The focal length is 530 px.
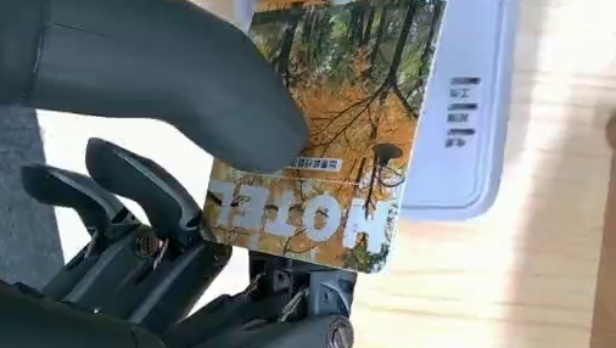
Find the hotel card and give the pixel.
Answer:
(336, 95)

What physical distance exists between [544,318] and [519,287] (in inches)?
0.70

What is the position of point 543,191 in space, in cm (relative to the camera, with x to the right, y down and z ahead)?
(8.7, 0.7, 19.4)

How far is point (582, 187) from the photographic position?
0.627 feet

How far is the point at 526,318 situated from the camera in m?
0.214

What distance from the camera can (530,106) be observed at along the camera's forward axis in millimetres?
185

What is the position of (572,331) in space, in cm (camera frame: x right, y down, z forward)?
(10.9, 6.5, 21.2)

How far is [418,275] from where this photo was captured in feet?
0.713

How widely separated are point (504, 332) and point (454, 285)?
31mm

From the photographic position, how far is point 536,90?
182 mm

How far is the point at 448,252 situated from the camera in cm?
21.1

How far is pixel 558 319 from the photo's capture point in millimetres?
211

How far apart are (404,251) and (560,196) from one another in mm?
62

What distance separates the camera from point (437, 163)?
0.187 metres
